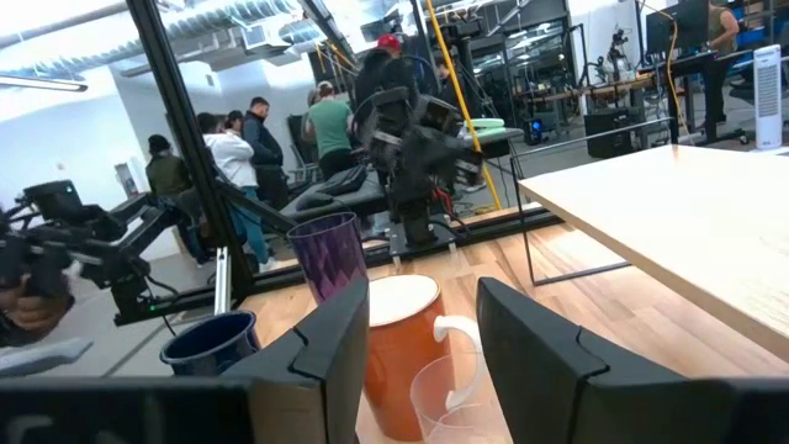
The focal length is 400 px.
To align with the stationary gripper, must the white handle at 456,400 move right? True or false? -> False
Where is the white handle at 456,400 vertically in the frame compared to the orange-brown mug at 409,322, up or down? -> Down
